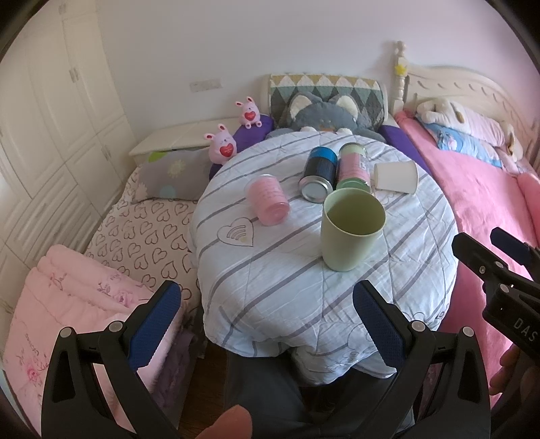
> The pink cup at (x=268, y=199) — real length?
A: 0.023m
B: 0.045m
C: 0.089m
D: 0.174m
C
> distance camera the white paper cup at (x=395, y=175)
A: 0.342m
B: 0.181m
A
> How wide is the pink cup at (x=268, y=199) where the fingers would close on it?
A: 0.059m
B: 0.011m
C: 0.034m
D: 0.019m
A
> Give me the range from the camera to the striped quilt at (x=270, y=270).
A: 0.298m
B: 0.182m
A
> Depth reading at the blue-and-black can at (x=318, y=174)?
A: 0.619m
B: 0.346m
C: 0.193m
B
